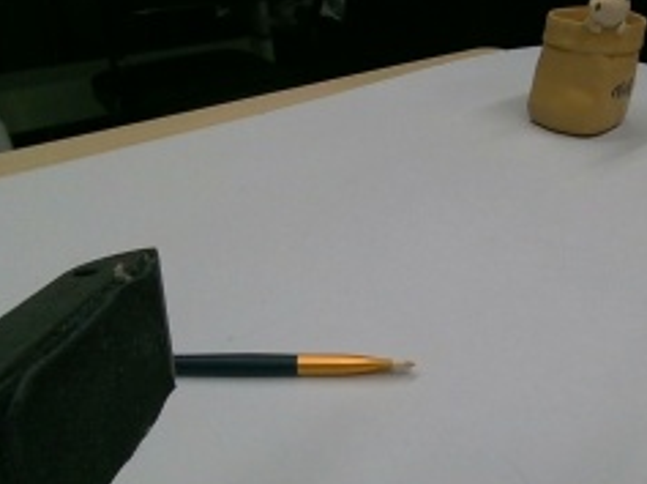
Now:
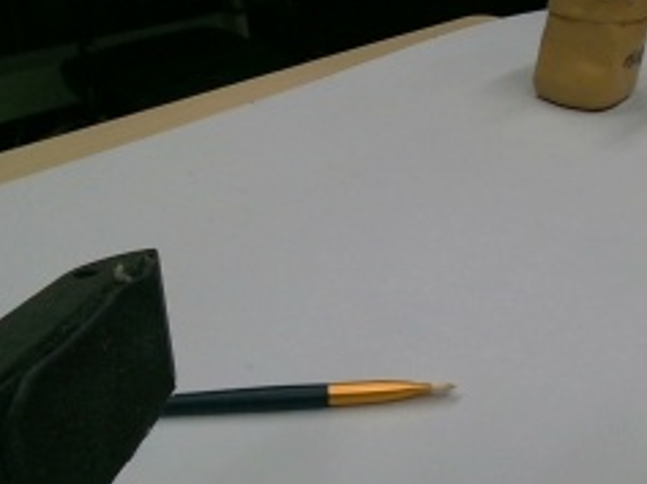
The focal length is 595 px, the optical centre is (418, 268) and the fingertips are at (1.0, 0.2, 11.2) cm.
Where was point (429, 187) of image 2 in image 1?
[418, 195]
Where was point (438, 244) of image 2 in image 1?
[418, 244]
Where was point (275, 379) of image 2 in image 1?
[249, 347]
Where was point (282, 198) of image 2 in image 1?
[278, 197]
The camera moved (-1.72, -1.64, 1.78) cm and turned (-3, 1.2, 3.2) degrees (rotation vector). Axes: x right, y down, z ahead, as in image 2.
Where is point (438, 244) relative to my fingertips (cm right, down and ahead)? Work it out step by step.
Match in image 1: (418, 244)
Lens distortion: small
With the camera's turn undone = (418, 244) rotated by (3, -1.2, -3.2) degrees = (403, 213)
Disparity in x = 403 - 438 = -35 px
Pixels from centre = 403 - 418 = -15 px
Depth = (focal length * move right - pixels from centre * move ahead) / disparity = (595 * (-1.72) - (-15) * 1.78) / (-35) = (-1023.4 - (-26.7)) / (-35) = -996.7 / (-35) = 28.5 cm
Right of the camera = (x - centre x) * depth / focal length = (438 - 418) * 28.5 / 595 = 1.0 cm
Down from the camera = (y - centre y) * depth / focal length = (244 - 268) * 28.5 / 595 = -1.1 cm
From the fingertips = (right, down, depth) - fingertips = (1.0, -1.1, 28.5) - (1.0, 0.2, 11.2) = (0.0, -1.3, 17.3) cm
Between the fingers? no
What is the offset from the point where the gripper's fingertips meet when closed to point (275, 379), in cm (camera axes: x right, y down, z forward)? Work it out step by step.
Match in image 1: (249, 347)
Lens distortion: small
With the camera's turn undone = (249, 347) rotated by (3, -1.2, -3.2) degrees = (240, 326)
Disparity in y = 326 - 379 = -53 px
Pixels from centre = 326 - 268 = 58 px
Depth = (focal length * move down - pixels from centre * move ahead) / disparity = (595 * (-1.64) - 58 * 1.78) / (-53) = (-975.8 - 103.24) / (-53) = -1079.04 / (-53) = 20.4 cm
Right of the camera = (x - centre x) * depth / focal length = (275 - 418) * 20.4 / 595 = -4.9 cm
Down from the camera = (y - centre y) * depth / focal length = (379 - 268) * 20.4 / 595 = 3.8 cm
From the fingertips = (right, down, depth) - fingertips = (-4.9, 3.8, 20.4) - (1.0, 0.2, 11.2) = (-5.9, 3.6, 9.2) cm
Between the fingers? no
